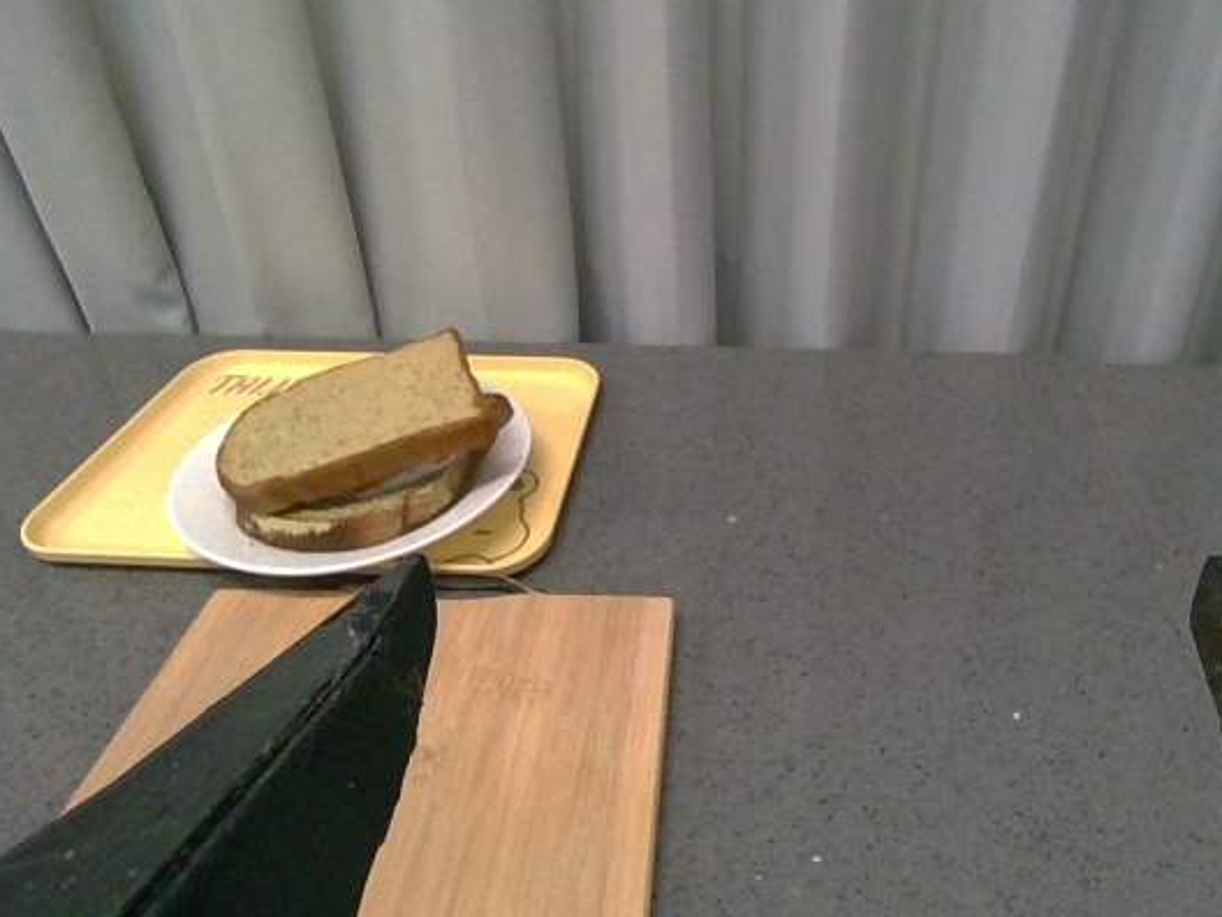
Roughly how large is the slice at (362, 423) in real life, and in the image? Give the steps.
Actual size: about 14.4 cm
Opposite edges: (219, 472), (478, 385)
Apparent size = sqrt((478 - 219)^2 + (472 - 385)^2) = 273 px
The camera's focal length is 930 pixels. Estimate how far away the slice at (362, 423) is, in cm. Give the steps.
Depth = focal length * actual size / apparent size = 930 * 14.4 / 273 = 49.1 cm
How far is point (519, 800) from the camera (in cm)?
36.6
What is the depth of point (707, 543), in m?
0.529
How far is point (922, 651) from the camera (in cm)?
45.7
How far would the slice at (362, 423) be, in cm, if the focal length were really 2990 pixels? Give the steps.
Depth = focal length * actual size / apparent size = 2990 * 14.4 / 273 = 157.7 cm
